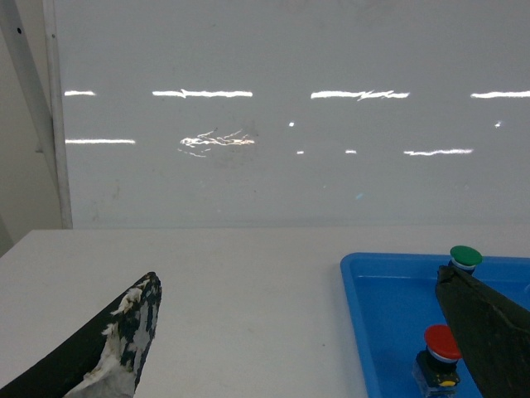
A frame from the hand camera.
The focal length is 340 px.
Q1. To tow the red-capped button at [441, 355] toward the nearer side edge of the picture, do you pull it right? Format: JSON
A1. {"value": "yes"}

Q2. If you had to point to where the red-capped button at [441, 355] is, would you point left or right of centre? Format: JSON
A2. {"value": "right"}

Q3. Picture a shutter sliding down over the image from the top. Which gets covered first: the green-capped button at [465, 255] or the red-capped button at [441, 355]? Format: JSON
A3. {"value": "the green-capped button"}

